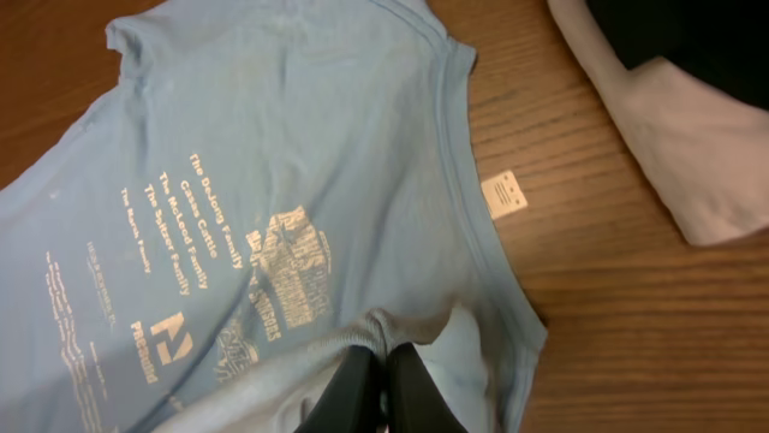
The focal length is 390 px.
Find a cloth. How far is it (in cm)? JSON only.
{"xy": [266, 158], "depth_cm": 32.0}
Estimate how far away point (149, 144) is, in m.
0.364
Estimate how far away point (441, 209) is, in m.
0.270
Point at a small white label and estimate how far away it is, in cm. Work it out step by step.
Pixel: (505, 194)
Opposite edges: (495, 176), (510, 211)
Size in pixels = √((510 - 495)² + (211 - 176)²) = 38 px
Physical size ≈ 2.5 cm
Distance = focal length · physical size / size in pixels = 390 · 2.5 / 38 = 25.7 cm
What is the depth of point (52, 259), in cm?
40.0
